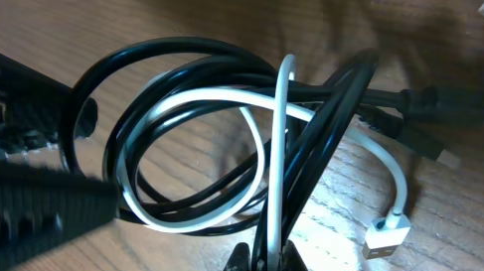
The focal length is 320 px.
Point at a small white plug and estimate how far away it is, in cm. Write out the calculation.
Pixel: (389, 230)
Opposite edges: (386, 216), (386, 256)
Size in pixels = 256 − 216 = 40 px
Actual size ≈ 1.8 cm
Depth = focal length × actual size / size in pixels = 320 × 1.8 / 40 = 14.4 cm
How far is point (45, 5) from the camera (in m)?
0.222
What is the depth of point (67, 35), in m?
0.215
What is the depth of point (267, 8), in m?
0.148
